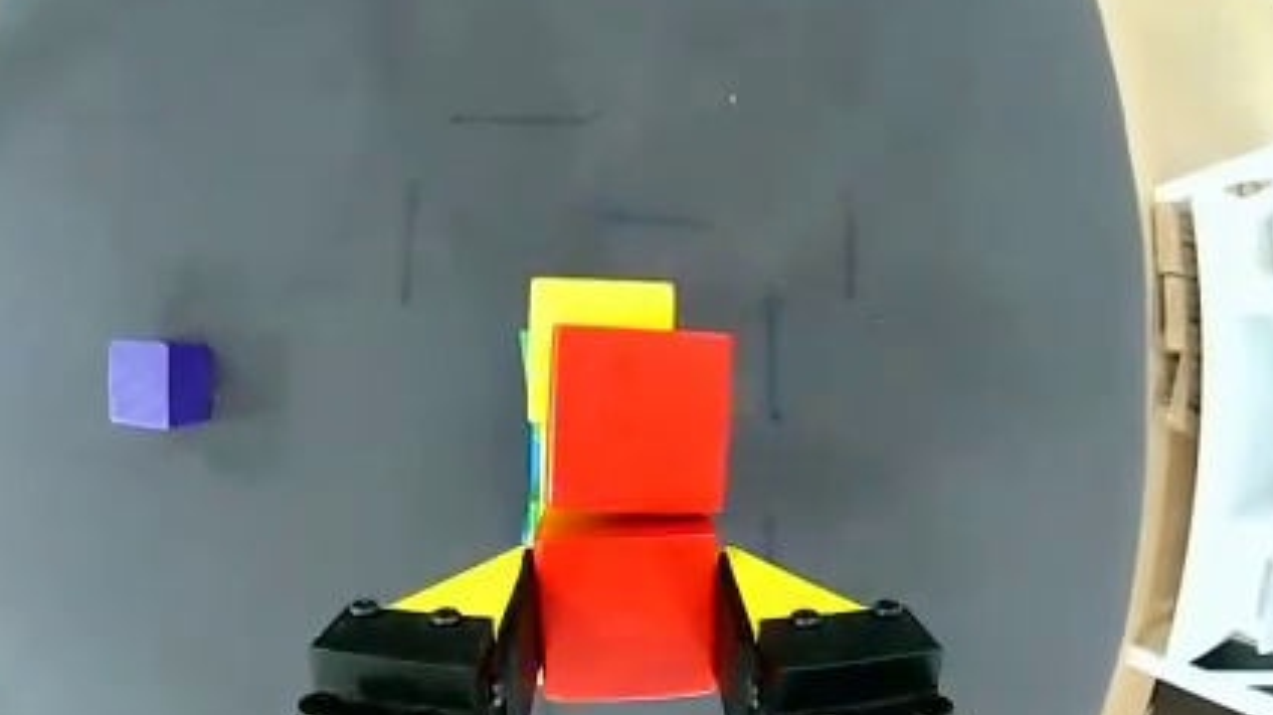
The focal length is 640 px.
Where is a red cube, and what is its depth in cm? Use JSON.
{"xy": [641, 399], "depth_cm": 10.2}
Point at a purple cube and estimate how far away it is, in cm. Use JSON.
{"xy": [158, 378], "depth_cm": 16.8}
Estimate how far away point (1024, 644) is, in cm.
23.3
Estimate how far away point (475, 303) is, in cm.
21.5
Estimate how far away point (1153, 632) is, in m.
1.049
